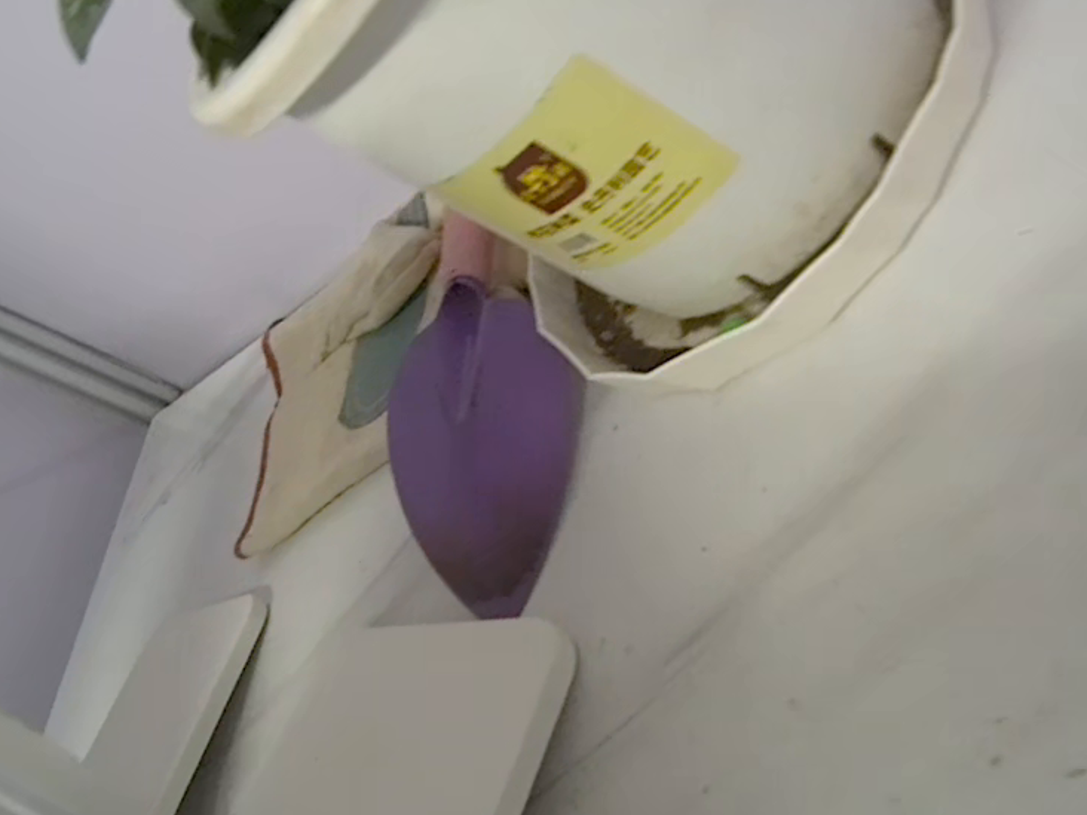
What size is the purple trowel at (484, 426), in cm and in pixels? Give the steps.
Physical span: about 8.8 cm
Opposite edges: (435, 571), (528, 302)
Span in the image = sqrt((528 - 435)^2 + (571 - 302)^2) = 285 px
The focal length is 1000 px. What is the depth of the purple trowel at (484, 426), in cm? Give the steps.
Distance from the camera = focal length * physical span / span in the image = 1000 * 8.8 / 285 = 30.9 cm
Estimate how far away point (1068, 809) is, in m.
0.167
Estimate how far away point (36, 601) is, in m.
0.767
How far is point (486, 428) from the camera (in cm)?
32.2
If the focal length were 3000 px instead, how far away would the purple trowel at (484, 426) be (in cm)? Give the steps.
Distance from the camera = focal length * physical span / span in the image = 3000 * 8.8 / 285 = 92.6 cm
